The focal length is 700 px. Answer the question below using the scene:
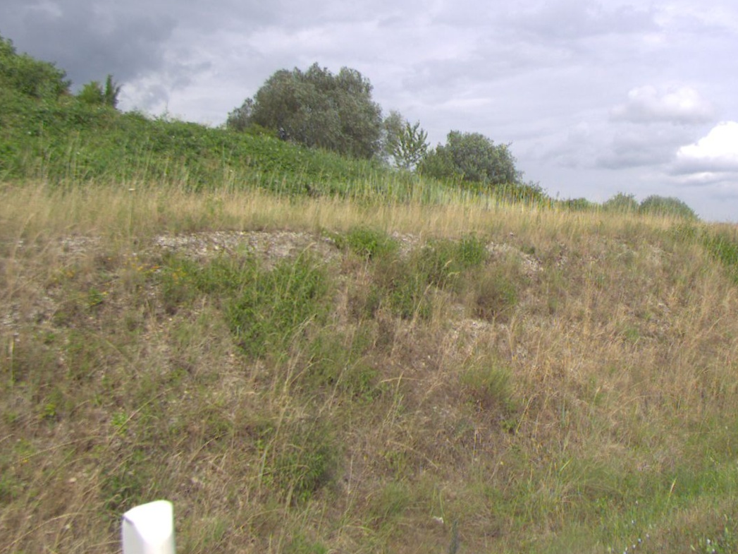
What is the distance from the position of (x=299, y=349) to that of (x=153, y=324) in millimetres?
1233

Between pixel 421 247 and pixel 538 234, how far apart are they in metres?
3.28

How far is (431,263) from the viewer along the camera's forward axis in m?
8.48

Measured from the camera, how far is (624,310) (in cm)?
956

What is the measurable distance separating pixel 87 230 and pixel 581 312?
594cm

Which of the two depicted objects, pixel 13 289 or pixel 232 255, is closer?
pixel 13 289

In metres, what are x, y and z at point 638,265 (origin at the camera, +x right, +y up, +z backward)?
(4.58, 0.20, -11.41)

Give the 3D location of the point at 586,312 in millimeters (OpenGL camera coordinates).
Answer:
(2931, -470, -9152)

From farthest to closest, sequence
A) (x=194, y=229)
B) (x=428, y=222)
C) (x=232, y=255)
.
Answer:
(x=428, y=222) → (x=194, y=229) → (x=232, y=255)

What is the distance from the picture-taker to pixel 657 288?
11.0 m

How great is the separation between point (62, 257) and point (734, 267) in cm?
1244

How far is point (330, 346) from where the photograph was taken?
6475mm

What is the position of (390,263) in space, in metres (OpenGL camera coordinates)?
(0.26, 0.14, -7.97)

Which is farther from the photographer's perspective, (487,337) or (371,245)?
(371,245)

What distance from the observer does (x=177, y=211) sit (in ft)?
28.7

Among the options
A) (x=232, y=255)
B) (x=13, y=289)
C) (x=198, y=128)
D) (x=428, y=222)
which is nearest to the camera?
(x=13, y=289)

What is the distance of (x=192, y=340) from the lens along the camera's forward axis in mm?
6042

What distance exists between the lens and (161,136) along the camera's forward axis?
22023 millimetres

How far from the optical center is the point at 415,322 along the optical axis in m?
7.48

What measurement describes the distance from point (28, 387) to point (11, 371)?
0.71 feet

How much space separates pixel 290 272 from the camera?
712cm

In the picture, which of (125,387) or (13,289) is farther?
(13,289)

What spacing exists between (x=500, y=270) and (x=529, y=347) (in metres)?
1.51
